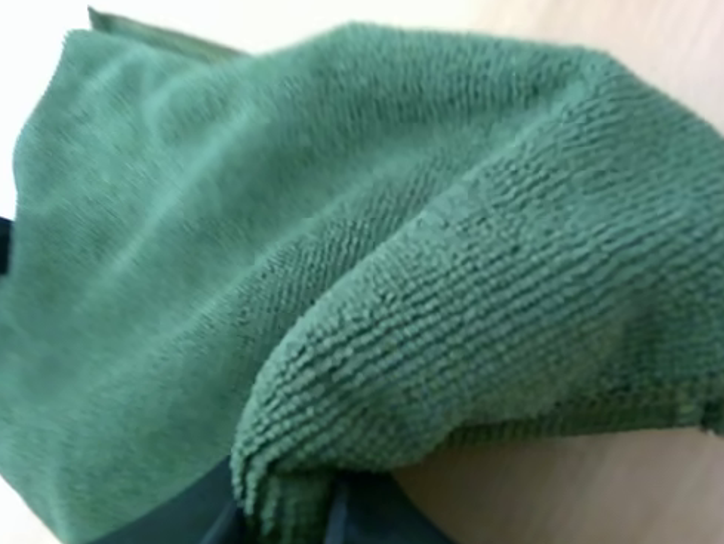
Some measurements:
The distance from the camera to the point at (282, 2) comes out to 10.5 inches.
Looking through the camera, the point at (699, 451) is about 5.0 inches away.
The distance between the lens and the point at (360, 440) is 3.7 inches.
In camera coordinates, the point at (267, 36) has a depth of 10.4 inches.
